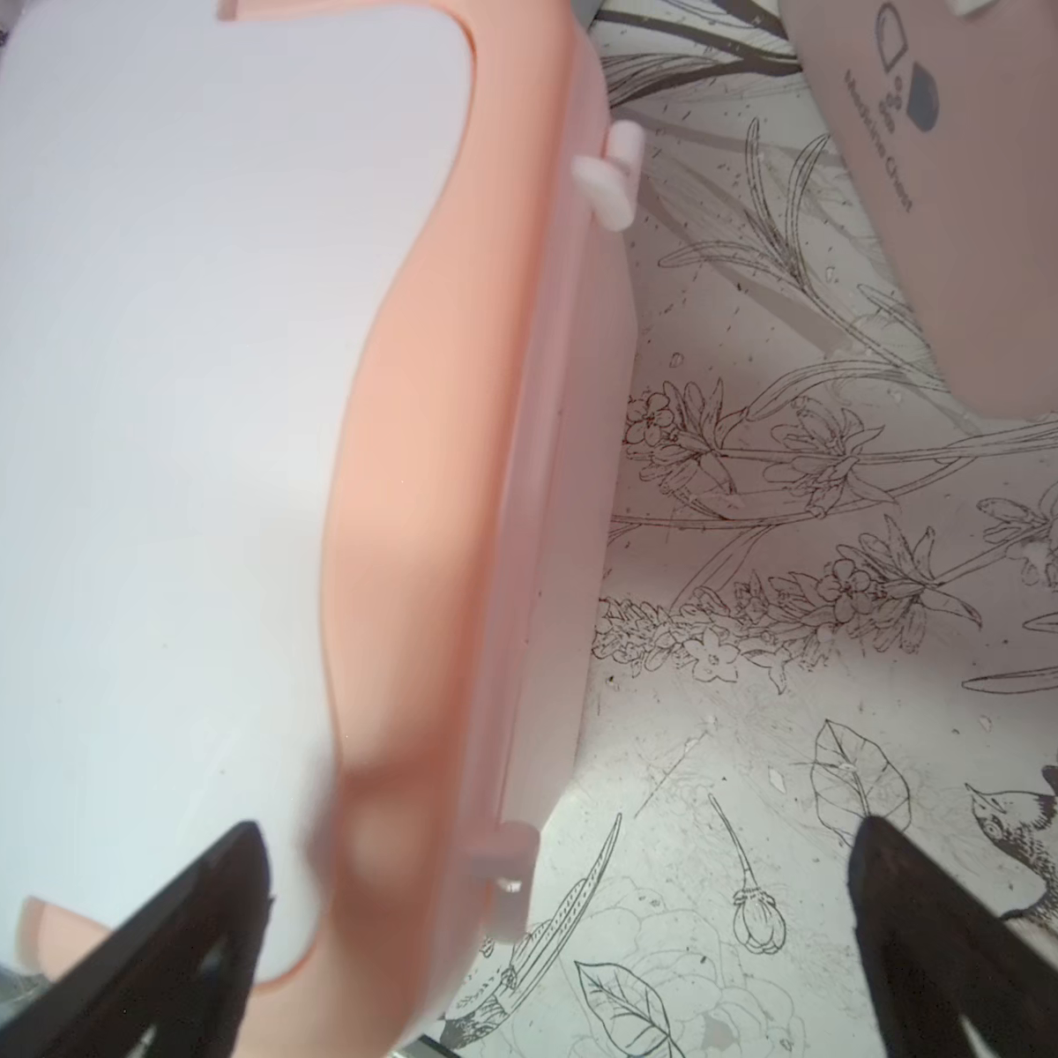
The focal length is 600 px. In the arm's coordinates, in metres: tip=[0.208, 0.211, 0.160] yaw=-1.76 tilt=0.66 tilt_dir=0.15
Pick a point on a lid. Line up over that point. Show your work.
Lid: at (85, 699)
Where the gripper would land: (652, 714)
Error right in the image ≈ -0.098 m
Error up in the image ≈ 0.020 m
Image right, in the arm's axes = (cos(yaw), sin(yaw)) = (cos(-1.76), sin(-1.76)) = (-0.188, -0.982)
Image up, in the arm's axes = (-sin(yaw), cos(yaw)) = (0.982, -0.188)
Move = error right × image right + error up × image up = -0.098 × (-0.188, -0.982) + 0.020 × (0.982, -0.188) = (0.038, 0.092) m
Goal = tip + move = (0.208, 0.211) + (0.038, 0.092) = (0.246, 0.303) m
Length of the move = √(0.038² + 0.092²) = 0.100 m
Lined up already (within 0.02 m)? 0.100 ≥ 0.02, so no
